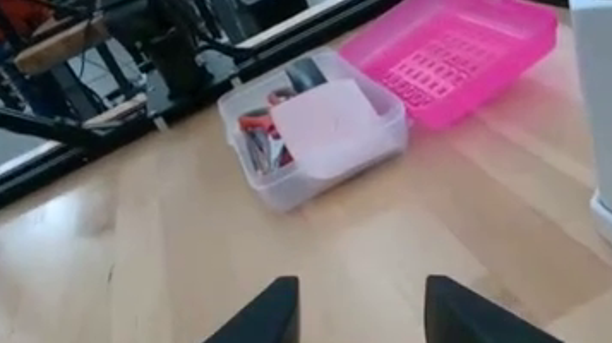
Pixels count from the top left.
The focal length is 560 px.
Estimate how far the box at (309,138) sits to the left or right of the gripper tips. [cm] 2.1cm to the left.
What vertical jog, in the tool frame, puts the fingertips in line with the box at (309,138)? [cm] 4.8cm down.
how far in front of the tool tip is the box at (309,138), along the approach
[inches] 13.2in.
